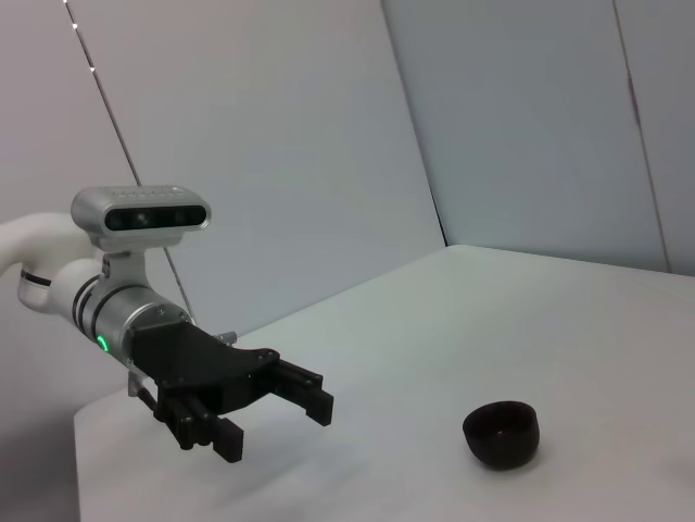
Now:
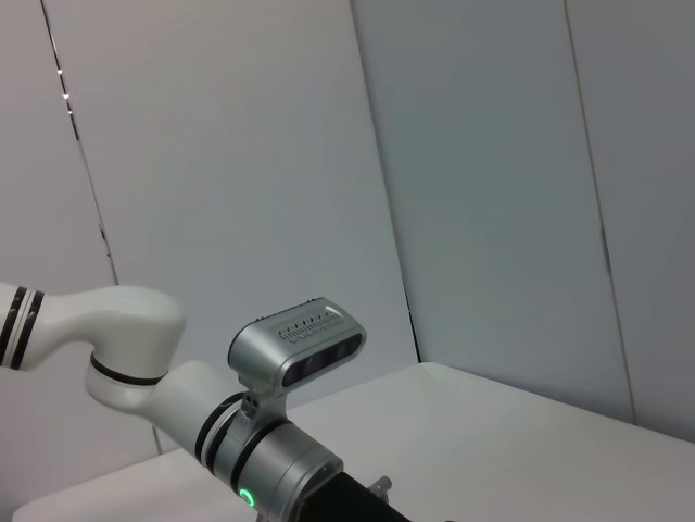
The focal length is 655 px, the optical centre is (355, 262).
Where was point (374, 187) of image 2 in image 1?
[386, 71]
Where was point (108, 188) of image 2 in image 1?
[119, 94]
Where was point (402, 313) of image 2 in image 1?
[424, 199]
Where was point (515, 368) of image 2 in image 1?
[543, 237]
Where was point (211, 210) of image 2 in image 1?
[224, 108]
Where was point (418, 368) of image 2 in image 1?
[443, 251]
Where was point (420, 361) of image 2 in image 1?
[447, 246]
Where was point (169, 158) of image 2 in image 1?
[176, 57]
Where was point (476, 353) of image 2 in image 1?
[502, 229]
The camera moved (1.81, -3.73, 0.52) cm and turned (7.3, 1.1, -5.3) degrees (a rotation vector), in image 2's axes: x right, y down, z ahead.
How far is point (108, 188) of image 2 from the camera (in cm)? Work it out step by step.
Same point in image 1: (119, 94)
Lens distortion: small
Corrected for the turn = (119, 94) rotated by (-7.3, -1.1, 5.3) degrees = (124, 159)
Shift in y = 159 − 188 = -29 px
Pixels from centre = 159 − 262 = -103 px
Depth = (focal length × move down − pixels from centre × move ahead) / shift = (655 × (-3.73) − (-103) × 0.52) / (-29) = (-2443.15 − (-53.56)) / (-29) = -2389.59 / (-29) = 82.4 cm
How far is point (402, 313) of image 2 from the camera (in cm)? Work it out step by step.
Same point in image 1: (424, 199)
Lens distortion: small
Corrected for the turn = (424, 199) rotated by (-7.3, -1.1, 5.3) degrees = (413, 289)
Shift in y = 289 − 313 = -24 px
Pixels from centre = 289 − 262 = 27 px
Depth = (focal length × move down − pixels from centre × move ahead) / shift = (655 × (-3.73) − 27 × 0.52) / (-24) = (-2443.15 − 14.04) / (-24) = -2457.19 / (-24) = 102.4 cm
